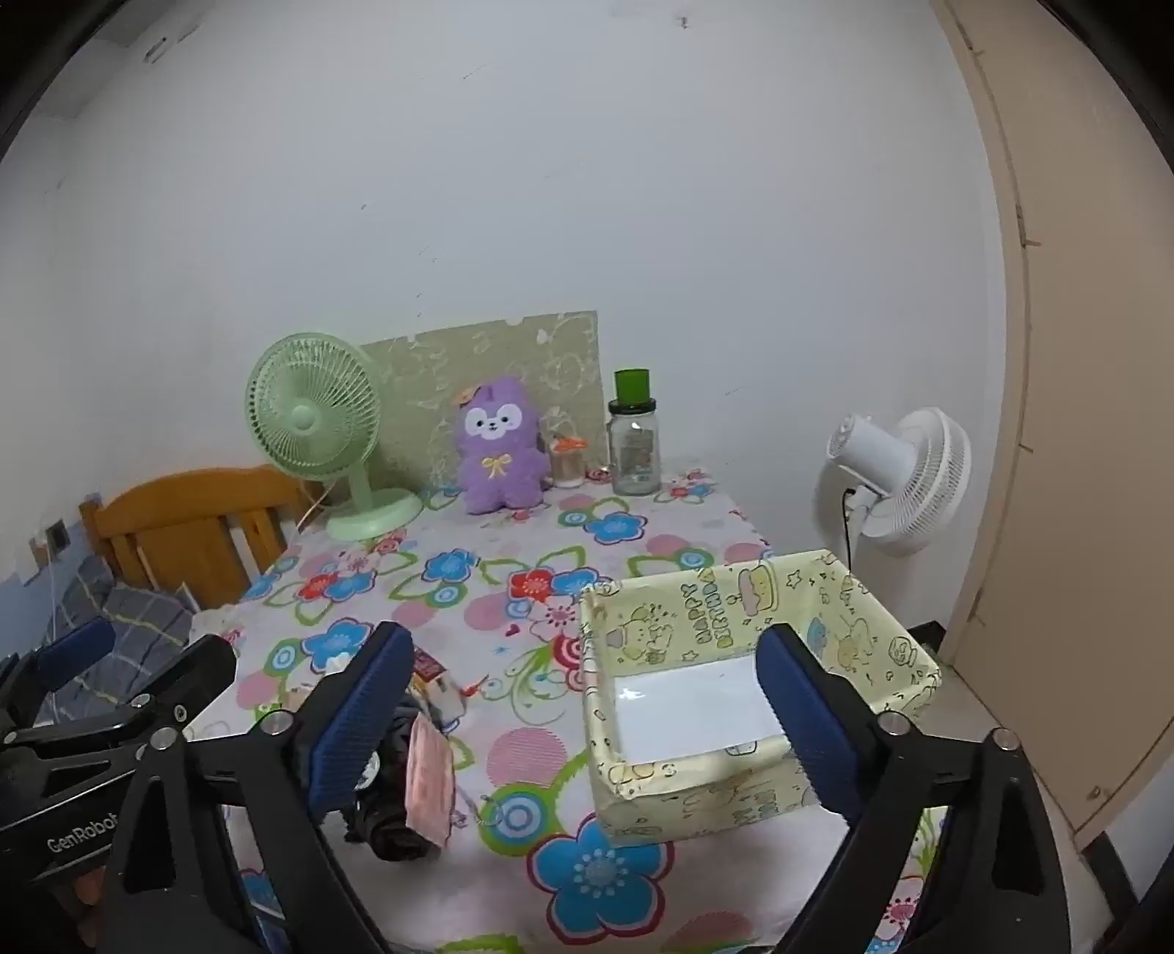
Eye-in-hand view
Compared with the green fan, which side edge of the frame is the purple plush toy closer to, left or right? Right
A tight bounding box around the green fan must grow to also include the purple plush toy. Which side edge has to be pushed outward, the right or left one? Right
